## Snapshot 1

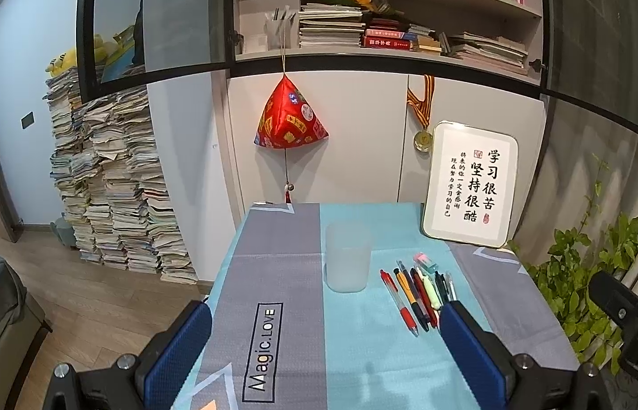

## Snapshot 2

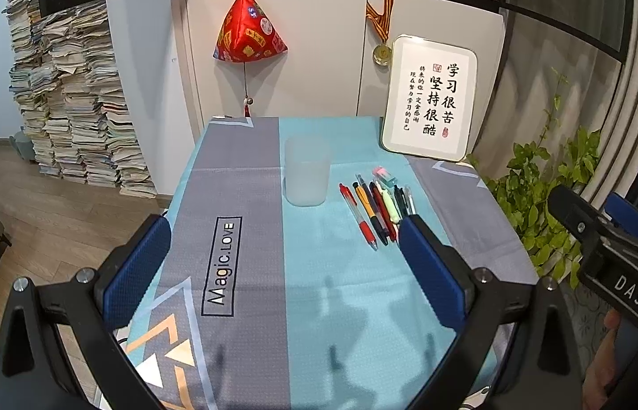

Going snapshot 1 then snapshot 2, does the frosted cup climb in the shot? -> Yes.
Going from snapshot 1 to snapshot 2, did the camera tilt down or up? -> Down.
